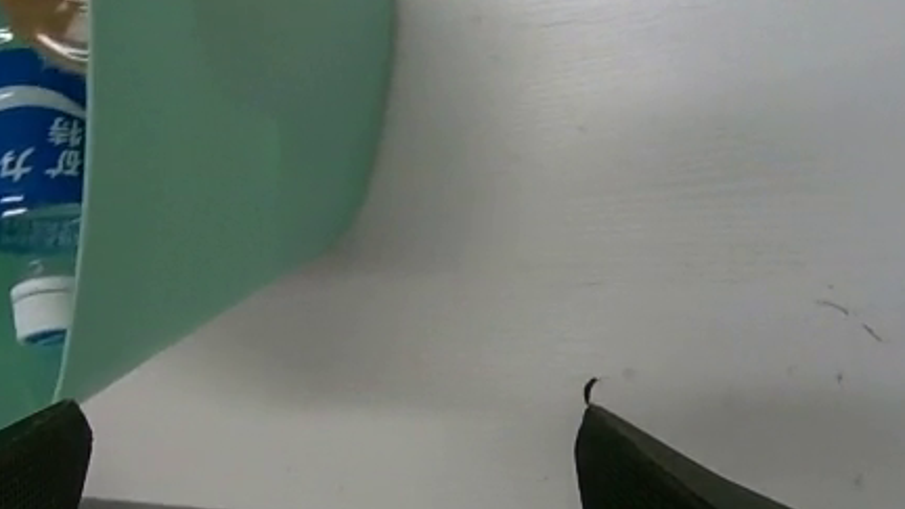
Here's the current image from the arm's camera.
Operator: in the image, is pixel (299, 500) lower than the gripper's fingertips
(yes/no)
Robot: yes
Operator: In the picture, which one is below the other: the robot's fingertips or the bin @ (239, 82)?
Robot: the robot's fingertips
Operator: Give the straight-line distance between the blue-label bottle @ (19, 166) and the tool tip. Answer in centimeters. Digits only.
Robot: 20.0
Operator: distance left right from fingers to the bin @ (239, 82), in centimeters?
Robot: left 3.9
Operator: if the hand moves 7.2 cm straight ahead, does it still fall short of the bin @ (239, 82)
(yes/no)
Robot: yes
